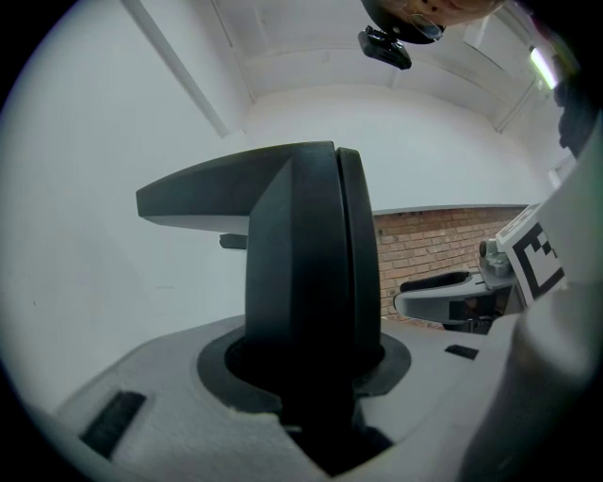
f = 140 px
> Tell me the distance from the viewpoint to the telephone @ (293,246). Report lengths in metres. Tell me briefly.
Depth: 0.063 meters.
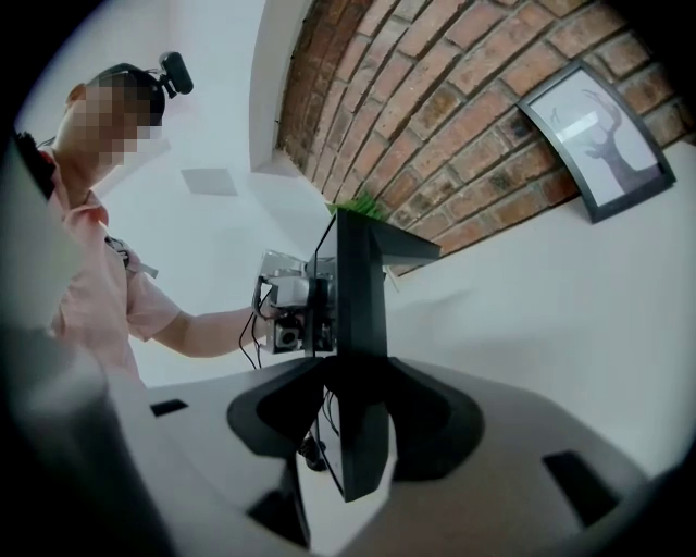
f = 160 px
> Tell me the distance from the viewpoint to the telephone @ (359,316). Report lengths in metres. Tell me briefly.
Depth: 0.105 meters.
